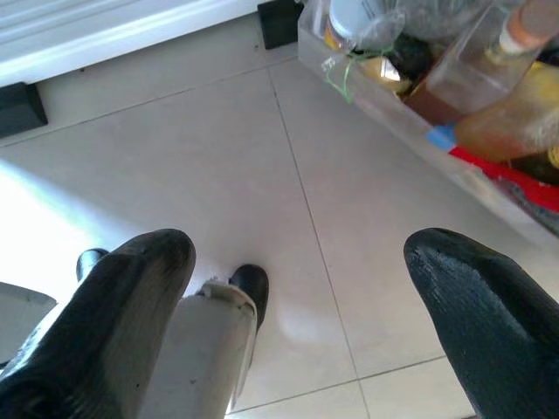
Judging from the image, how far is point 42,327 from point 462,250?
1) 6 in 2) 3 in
2
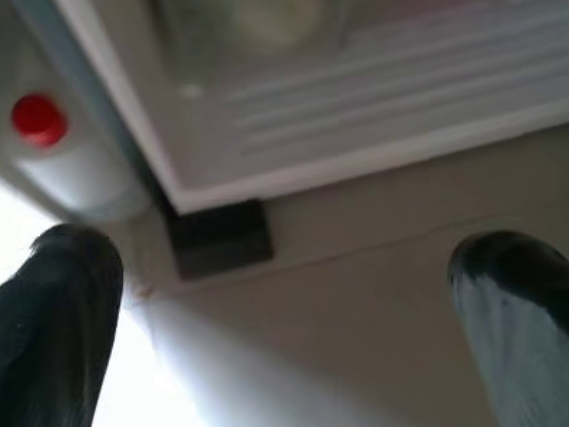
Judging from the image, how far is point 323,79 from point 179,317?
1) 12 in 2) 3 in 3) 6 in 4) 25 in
1
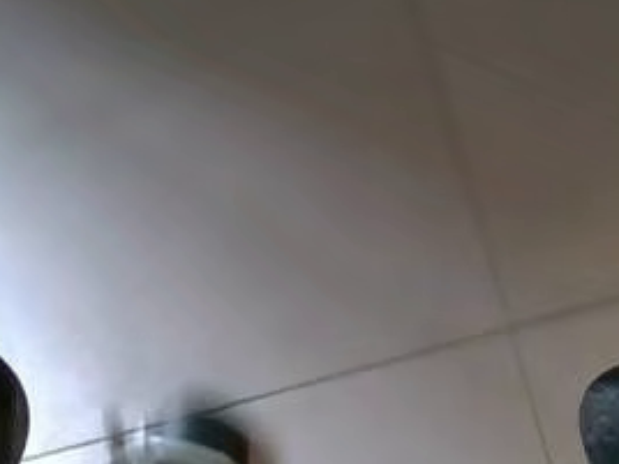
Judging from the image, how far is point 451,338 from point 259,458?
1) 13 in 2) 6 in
2
